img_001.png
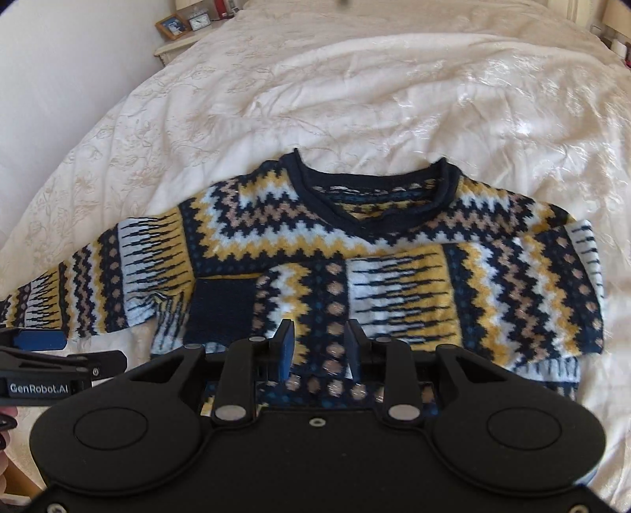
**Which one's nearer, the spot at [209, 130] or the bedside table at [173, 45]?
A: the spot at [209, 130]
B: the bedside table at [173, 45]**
A

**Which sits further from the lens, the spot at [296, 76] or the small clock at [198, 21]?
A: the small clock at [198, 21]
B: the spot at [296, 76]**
A

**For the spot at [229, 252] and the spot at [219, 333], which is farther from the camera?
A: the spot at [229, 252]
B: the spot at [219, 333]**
A

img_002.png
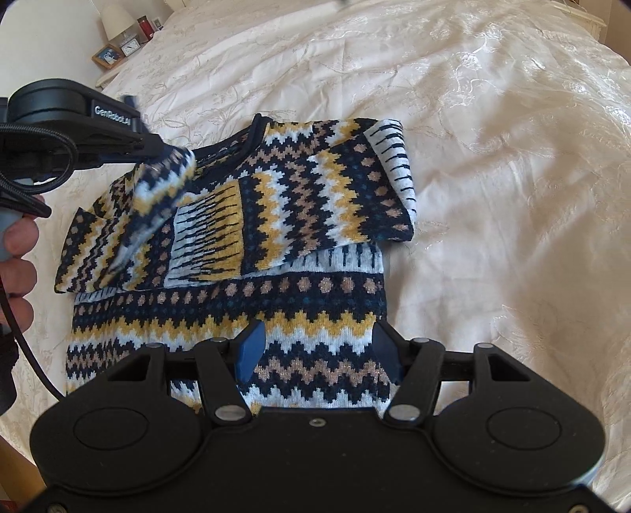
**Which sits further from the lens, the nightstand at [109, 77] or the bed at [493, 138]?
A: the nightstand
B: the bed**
A

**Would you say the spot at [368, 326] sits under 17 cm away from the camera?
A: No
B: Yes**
A

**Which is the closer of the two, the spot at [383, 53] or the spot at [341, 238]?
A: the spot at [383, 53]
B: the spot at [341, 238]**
B

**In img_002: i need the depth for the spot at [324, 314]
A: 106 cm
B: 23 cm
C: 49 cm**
B

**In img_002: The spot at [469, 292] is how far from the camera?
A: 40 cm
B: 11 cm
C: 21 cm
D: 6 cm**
C

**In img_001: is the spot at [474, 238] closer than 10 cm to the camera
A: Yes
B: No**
B

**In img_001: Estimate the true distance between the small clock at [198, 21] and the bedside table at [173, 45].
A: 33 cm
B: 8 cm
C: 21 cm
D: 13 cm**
C

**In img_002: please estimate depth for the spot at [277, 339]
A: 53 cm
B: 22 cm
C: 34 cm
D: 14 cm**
B

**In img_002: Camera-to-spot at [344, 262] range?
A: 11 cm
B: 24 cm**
B

